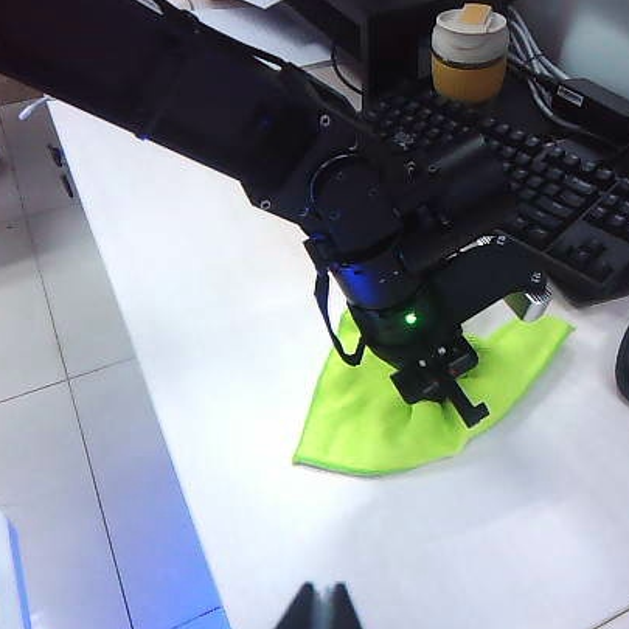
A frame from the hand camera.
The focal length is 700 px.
Question: Quick sanity check: is the rag at (379, 430) closer than 20 cm to the end effector tips? Reply YES or NO.
Answer: NO

